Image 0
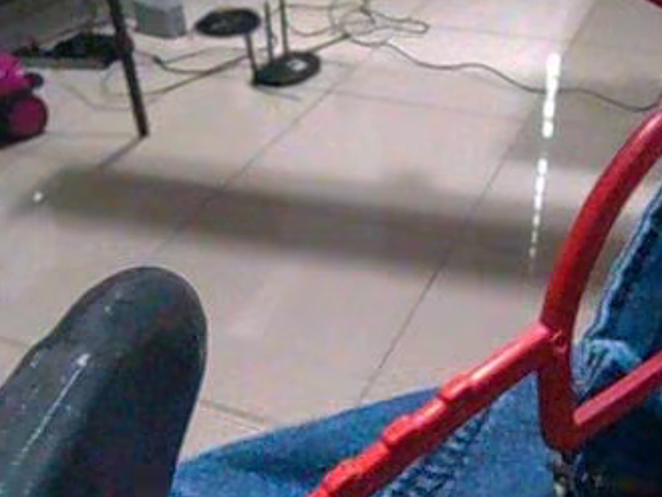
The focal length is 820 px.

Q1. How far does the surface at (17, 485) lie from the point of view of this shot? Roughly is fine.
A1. 6 centimetres

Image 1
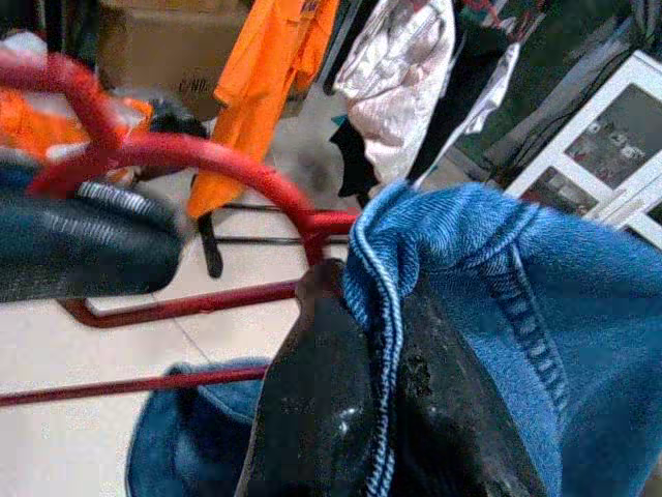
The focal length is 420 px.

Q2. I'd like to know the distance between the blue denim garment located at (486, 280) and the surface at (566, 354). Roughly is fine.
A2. 4 centimetres

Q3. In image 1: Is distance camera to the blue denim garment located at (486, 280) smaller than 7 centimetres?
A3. nope

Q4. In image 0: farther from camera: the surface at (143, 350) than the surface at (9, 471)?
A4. yep

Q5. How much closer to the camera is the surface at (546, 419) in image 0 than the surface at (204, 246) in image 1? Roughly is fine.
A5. 98 centimetres

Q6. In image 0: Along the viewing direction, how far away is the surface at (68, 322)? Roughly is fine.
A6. 9 centimetres

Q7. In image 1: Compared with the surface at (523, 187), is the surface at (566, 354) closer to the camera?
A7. yep

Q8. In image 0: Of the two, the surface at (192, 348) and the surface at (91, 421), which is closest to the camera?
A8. the surface at (91, 421)

